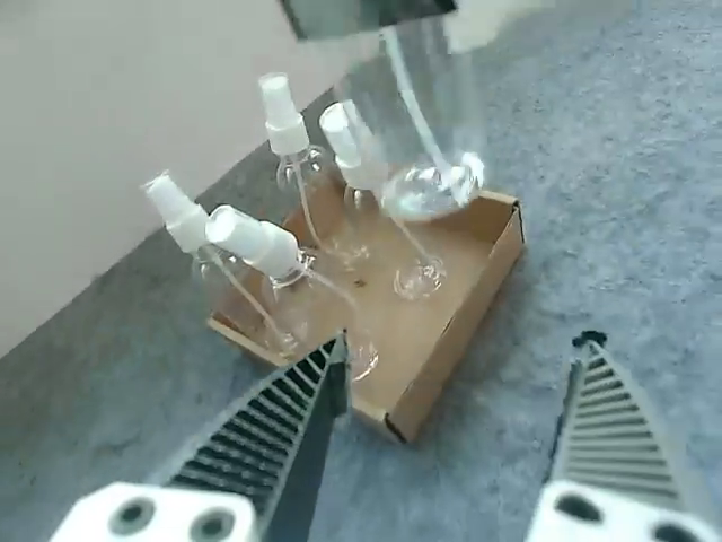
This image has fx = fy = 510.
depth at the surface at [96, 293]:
0.471 meters.
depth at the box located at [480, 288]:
0.287 meters.
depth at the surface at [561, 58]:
0.421 meters.
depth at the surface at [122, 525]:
0.073 meters.
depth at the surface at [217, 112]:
0.481 meters.
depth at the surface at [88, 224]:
0.461 meters.
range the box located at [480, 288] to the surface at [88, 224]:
0.361 meters.
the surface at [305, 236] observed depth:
0.385 meters.
